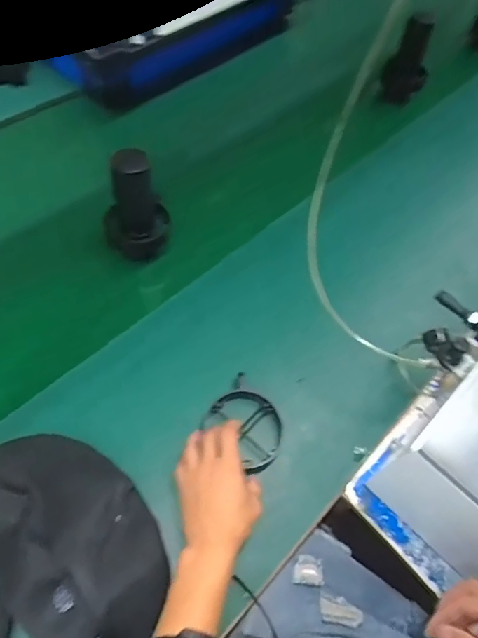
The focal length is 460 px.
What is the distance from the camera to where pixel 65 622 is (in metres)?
0.417

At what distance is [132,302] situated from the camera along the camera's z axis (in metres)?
0.744

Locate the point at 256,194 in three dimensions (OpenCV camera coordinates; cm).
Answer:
(3.1, -21.7, 80.7)

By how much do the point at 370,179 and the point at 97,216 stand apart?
619 millimetres

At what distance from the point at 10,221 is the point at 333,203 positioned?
678 millimetres

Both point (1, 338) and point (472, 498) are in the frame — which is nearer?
point (472, 498)

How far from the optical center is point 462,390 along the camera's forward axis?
0.471m

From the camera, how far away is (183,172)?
85.6 centimetres

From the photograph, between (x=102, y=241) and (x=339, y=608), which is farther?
(x=102, y=241)

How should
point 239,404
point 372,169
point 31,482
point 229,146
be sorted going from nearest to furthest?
point 31,482 → point 239,404 → point 229,146 → point 372,169

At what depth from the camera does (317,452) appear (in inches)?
22.92

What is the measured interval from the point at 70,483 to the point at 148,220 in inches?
14.02

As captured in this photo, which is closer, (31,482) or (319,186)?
(31,482)

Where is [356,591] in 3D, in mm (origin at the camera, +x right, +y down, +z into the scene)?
(138, 319, 541)

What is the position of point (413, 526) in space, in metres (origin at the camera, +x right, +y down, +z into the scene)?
(0.208, 0.247, 0.550)

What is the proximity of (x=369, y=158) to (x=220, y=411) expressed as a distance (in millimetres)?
712

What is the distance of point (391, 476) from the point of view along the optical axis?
52.5 cm

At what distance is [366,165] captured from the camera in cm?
102.4

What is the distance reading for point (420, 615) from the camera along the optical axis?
53.9 centimetres

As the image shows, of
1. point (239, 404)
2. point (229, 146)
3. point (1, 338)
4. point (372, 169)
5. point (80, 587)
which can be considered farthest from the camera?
point (372, 169)

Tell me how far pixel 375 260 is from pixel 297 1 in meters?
0.822

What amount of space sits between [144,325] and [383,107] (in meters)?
0.753

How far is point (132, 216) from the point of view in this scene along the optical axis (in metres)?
0.639
